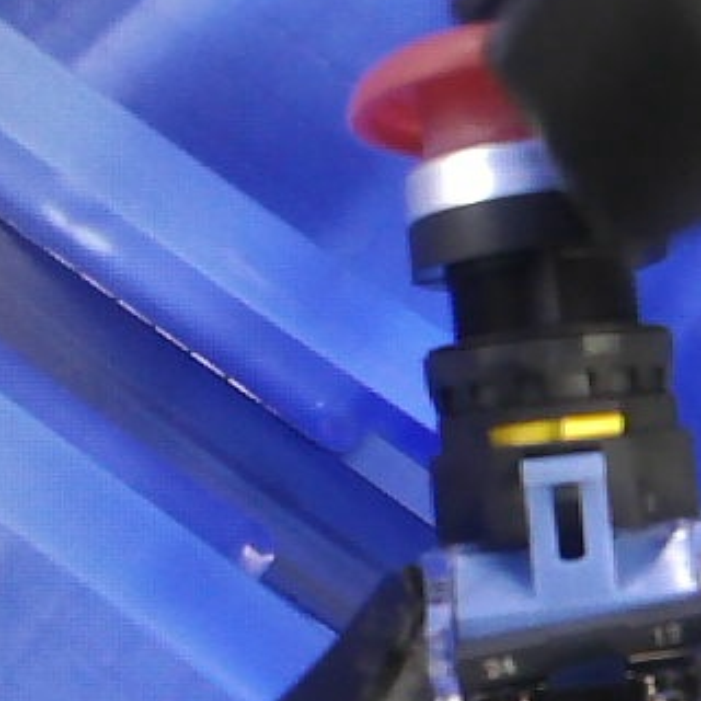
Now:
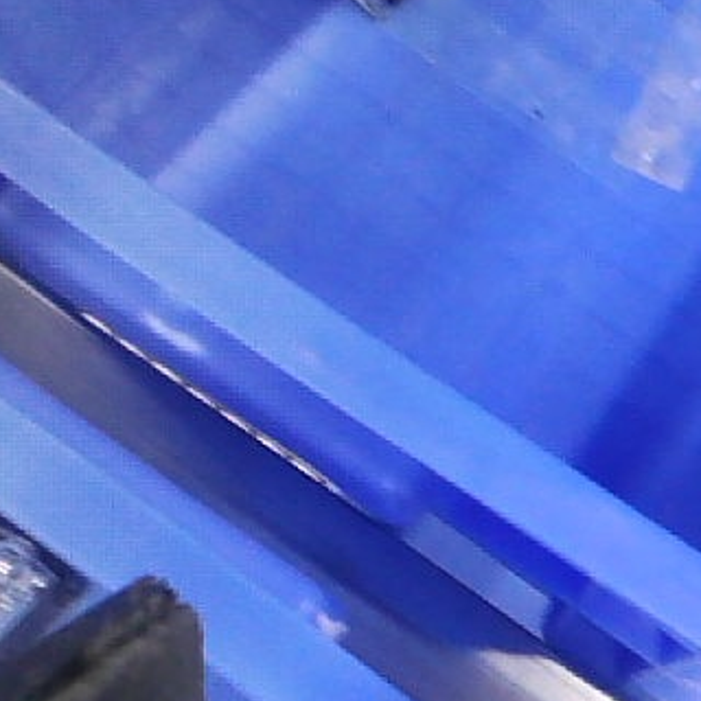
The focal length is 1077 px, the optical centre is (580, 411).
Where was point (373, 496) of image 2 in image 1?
[310, 416]
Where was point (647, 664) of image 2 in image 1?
hidden
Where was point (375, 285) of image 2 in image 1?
[319, 190]
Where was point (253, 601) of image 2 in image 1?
[164, 534]
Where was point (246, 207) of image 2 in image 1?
[176, 98]
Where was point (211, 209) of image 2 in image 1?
[137, 99]
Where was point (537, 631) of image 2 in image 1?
hidden
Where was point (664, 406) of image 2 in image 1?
hidden
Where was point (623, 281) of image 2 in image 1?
hidden
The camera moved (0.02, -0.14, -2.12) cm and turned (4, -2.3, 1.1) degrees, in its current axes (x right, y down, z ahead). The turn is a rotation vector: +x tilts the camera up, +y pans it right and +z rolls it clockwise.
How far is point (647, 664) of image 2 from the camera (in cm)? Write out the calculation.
Same point in image 1: hidden, so can't triangulate
Estimated depth ≈ 28.8 cm
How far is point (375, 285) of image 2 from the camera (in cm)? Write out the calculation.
Same point in image 1: (319, 190)
Lens distortion: small
With the camera's turn undone = (319, 190) rotated by (-4, 2.3, -1.1) degrees = (364, 273)
Disparity in y = 273 − 285 = -12 px
Pixels from centre = 273 − 411 = -138 px
Depth = (focal length × move down − pixels from centre × move ahead) ÷ disparity = (1077 × (-0.14) − (-138) × (-2.12)) ÷ (-12) = (-150.78 − 292.56) ÷ (-12) = -443.34 ÷ (-12) = 36.9 cm
